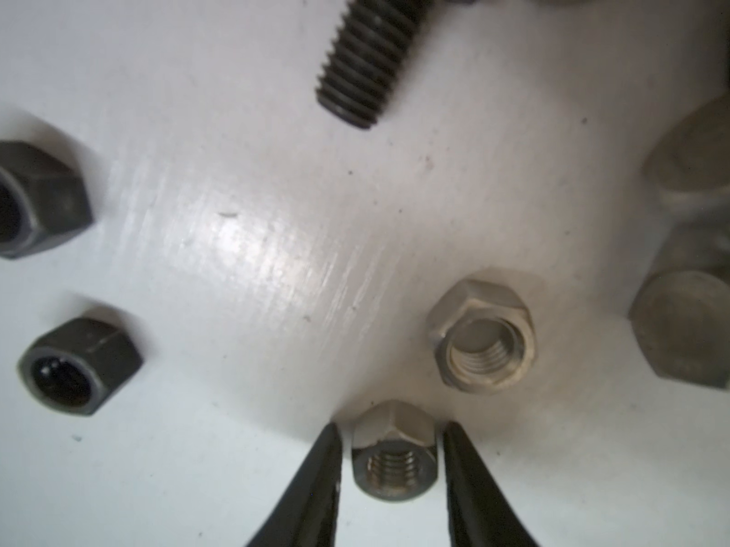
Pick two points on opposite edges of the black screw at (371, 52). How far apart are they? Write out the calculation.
Physical size ≈ 1.2 cm
Endpoints: (337, 36), (400, 66)
Apparent size = √((400 - 337)² + (66 - 36)²) = 70 px
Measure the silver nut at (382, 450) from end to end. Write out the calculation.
Physical size ≈ 2.4 cm
Endpoints: (351, 452), (436, 449)
Apparent size = √((436 - 351)² + (452 - 449)²) = 85 px
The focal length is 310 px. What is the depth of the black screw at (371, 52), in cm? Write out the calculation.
Depth = focal length × physical size / apparent size = 310 × 1.2 / 70 = 5.3 cm
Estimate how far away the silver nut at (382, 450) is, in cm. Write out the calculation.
Depth = focal length × physical size / apparent size = 310 × 2.4 / 85 = 8.8 cm
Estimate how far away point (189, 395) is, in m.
0.09
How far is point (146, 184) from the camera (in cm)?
7.3
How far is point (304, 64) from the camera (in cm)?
6.4
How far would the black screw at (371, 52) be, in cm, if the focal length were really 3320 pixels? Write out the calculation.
Depth = focal length × physical size / apparent size = 3320 × 1.2 / 70 = 56.9 cm
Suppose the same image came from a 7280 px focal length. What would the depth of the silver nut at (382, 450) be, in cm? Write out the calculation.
Depth = focal length × physical size / apparent size = 7280 × 2.4 / 85 = 205.6 cm
